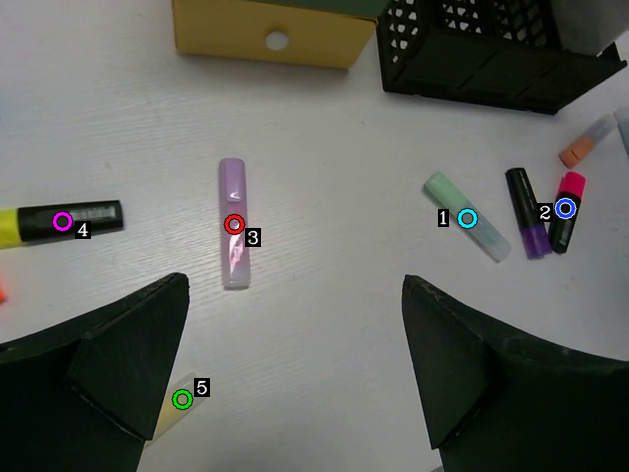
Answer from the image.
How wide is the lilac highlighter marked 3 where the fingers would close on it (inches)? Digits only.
0.9
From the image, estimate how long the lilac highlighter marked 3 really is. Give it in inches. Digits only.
4.6
